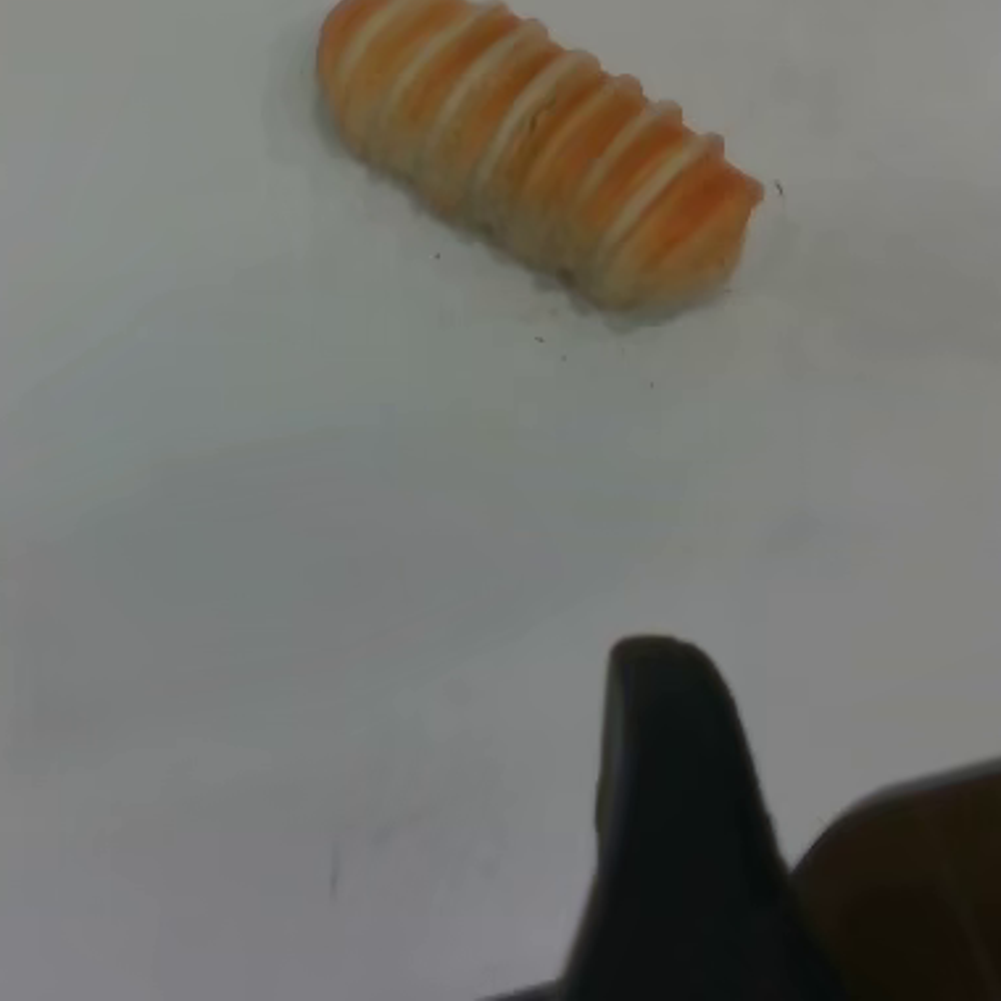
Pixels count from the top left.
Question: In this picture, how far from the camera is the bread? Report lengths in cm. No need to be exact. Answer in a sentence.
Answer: In camera coordinates, the bread has a depth of 47 cm.

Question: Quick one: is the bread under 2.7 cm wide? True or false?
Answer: False.

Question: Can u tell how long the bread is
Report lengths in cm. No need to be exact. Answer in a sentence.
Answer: The object referred to as the bread is roughly 14 cm long.

